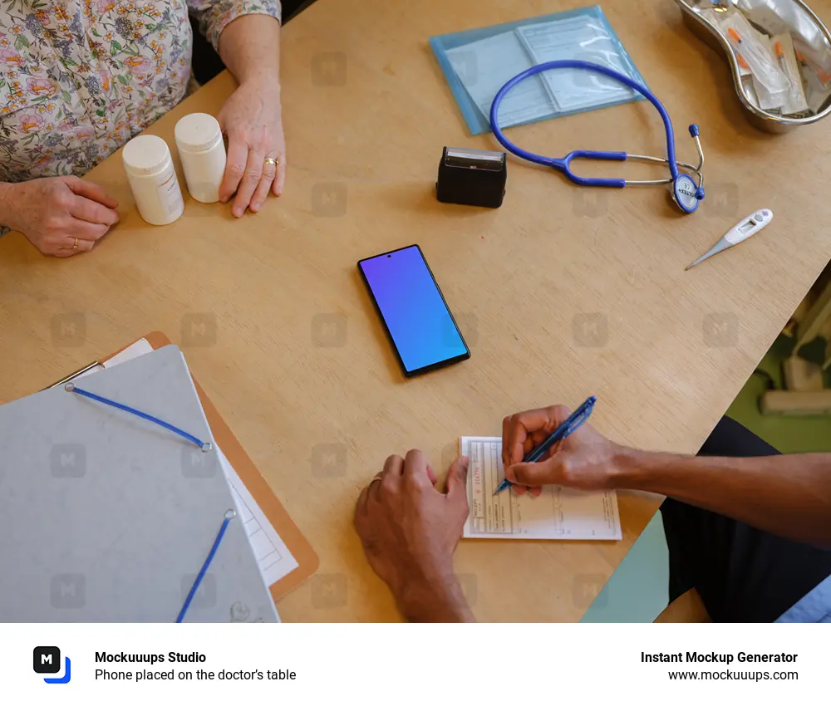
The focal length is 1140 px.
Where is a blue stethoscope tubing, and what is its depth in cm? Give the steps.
Pixel: (590, 153)
Endpoints: (494, 101), (700, 168)
Span in pixels = √((700 - 494)² + (168 - 101)²) = 217 px
True span ≈ 27.2 cm
Distance from the camera = focal length · true span / span in pixels = 1140 · 27.2 / 217 = 142.9 cm
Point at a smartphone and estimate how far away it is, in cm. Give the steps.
Pixel: (413, 311)
Endpoints: (383, 253), (443, 366)
Span in pixels = √((443 - 383)² + (366 - 253)²) = 128 px
True span ≈ 14.8 cm
Distance from the camera = focal length · true span / span in pixels = 1140 · 14.8 / 128 = 131.8 cm
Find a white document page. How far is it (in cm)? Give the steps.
Pixel: (243, 501)
Endpoints: (130, 346), (288, 572)
Span in pixels = √((288 - 130)² + (572 - 346)²) = 276 px
True span ≈ 29.2 cm
Distance from the camera = focal length · true span / span in pixels = 1140 · 29.2 / 276 = 120.6 cm
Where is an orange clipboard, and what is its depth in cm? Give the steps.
Pixel: (250, 482)
Endpoints: (145, 335), (310, 575)
Span in pixels = √((310 - 145)² + (575 - 335)²) = 291 px
True span ≈ 31.1 cm
Distance from the camera = focal length · true span / span in pixels = 1140 · 31.1 / 291 = 121.8 cm
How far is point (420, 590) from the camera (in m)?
1.175
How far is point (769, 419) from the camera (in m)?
1.831
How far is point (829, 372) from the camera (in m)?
1.894
